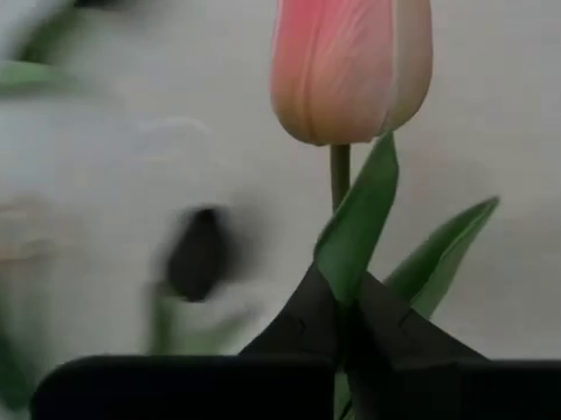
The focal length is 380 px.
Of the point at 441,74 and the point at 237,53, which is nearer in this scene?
the point at 441,74

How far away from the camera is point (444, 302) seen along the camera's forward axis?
0.519ft

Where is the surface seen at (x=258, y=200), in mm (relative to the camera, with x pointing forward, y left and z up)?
(194, 11, 5)

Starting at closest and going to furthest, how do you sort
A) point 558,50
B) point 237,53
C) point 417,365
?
point 417,365 → point 558,50 → point 237,53

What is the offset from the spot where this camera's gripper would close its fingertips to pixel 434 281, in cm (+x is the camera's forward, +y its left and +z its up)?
(5.0, -4.9, -1.2)

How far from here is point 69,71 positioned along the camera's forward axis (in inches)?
9.74

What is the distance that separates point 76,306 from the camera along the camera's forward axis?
9.94 inches

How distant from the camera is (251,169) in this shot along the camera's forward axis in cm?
19.5

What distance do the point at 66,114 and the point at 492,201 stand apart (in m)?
0.25

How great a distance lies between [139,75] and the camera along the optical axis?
223 millimetres

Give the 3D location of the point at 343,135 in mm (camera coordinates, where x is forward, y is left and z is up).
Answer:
(82, -14, 16)

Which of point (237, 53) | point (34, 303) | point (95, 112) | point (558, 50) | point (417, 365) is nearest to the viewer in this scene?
point (417, 365)

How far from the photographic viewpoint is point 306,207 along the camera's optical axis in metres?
0.18

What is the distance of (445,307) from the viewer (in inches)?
6.22

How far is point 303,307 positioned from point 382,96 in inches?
1.83

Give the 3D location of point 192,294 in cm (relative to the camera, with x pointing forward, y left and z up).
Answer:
(17.4, 4.0, -3.8)

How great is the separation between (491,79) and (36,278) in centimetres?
29.7

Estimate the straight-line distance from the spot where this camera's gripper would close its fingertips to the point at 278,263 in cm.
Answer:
8.4

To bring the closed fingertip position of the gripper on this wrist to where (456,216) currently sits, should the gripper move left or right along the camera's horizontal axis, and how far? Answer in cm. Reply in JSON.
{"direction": "right", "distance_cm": 5.7}

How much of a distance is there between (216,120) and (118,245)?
0.328 feet

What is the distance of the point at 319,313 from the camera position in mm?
72

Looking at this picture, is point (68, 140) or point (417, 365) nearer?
point (417, 365)

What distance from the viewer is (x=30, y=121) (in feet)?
0.87

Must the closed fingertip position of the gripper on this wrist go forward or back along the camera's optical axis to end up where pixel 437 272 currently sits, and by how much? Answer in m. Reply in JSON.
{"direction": "forward", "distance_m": 0.048}

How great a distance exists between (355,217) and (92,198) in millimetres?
208

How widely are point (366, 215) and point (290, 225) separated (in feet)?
0.34

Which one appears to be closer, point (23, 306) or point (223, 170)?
point (223, 170)
